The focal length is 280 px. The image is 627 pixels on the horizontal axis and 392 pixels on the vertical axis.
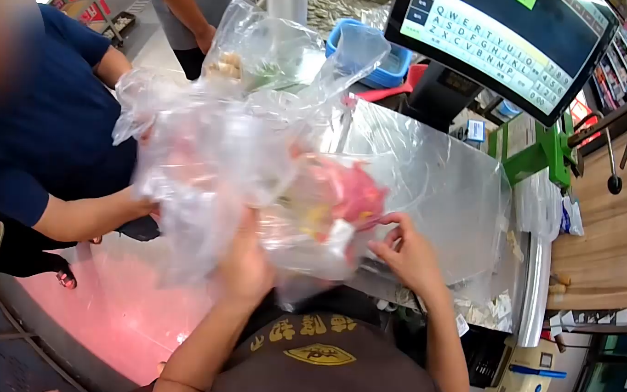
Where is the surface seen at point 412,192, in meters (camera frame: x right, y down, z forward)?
(0.179, -0.006, 0.490)

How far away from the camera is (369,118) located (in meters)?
0.523

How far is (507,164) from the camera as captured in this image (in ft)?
1.908

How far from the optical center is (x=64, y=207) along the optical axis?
13.66 inches

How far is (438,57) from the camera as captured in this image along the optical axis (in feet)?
1.226

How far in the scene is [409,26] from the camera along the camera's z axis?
1.121 ft

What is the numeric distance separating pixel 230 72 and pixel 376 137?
0.363m

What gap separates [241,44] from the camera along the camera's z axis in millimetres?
477

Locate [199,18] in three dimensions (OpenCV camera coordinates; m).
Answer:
(-0.355, -0.587, 0.736)

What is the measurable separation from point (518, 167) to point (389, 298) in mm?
457

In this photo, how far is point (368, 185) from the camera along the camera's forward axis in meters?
0.393

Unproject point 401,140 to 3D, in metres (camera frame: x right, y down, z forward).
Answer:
(0.170, -0.106, 0.519)

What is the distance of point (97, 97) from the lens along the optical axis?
39.8 centimetres

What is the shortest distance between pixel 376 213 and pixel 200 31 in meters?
0.832

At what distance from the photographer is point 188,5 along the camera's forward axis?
0.661 m
